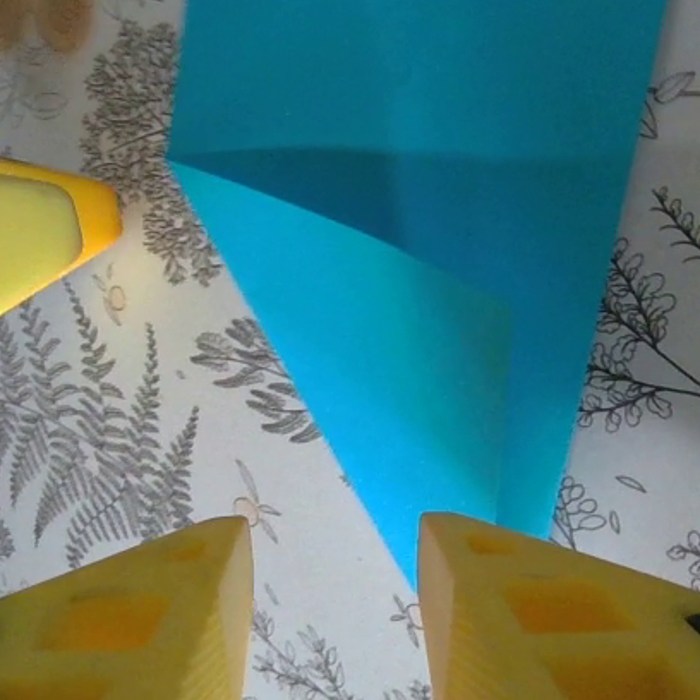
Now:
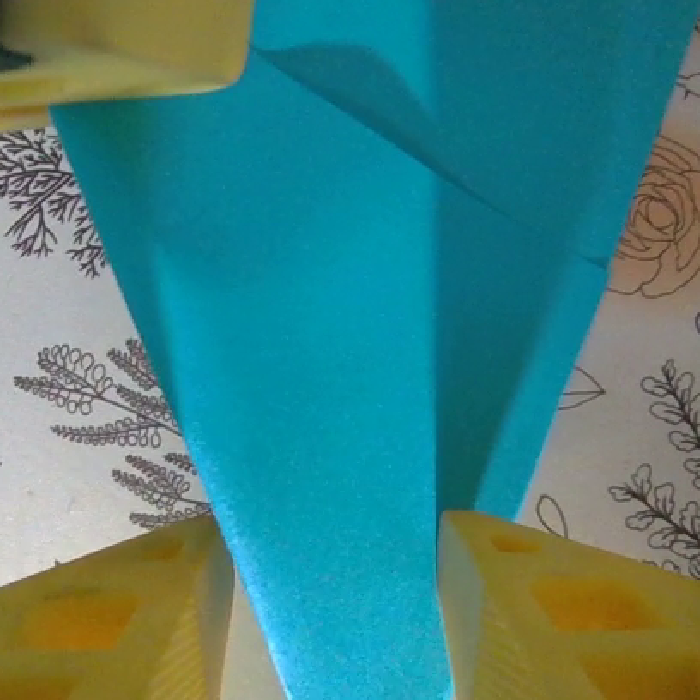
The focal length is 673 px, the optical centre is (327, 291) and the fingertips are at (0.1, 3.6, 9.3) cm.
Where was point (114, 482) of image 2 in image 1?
[248, 408]
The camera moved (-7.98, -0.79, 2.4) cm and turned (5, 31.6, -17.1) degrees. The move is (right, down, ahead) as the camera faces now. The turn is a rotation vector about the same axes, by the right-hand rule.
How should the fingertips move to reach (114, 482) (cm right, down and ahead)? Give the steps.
In image 1: (248, 408)
Lens distortion: small
With the camera's turn undone = (248, 408) rotated by (-5, -31.6, 17.1) degrees = (-262, 408)
Disparity in x = -262 - 114 = -376 px
Pixels from centre = -262 - 327 = -589 px
Depth = (focal length * move right - pixels from centre * move ahead) / disparity = (673 * (-7.98) - (-589) * 2.4) / (-376) = (-5370.54 - (-1413.6)) / (-376) = -3956.94 / (-376) = 10.5 cm
Right of the camera = (x - centre x) * depth / focal length = (114 - 327) * 10.5 / 673 = -3.3 cm
Down from the camera = (y - centre y) * depth / focal length = (482 - 291) * 10.5 / 673 = 3.0 cm
Offset = (right, down, depth) - fingertips = (-3.3, 3.0, 10.5) - (0.1, 3.6, 9.3) = (-3.4, -0.6, 1.2) cm
Between the fingers? maybe
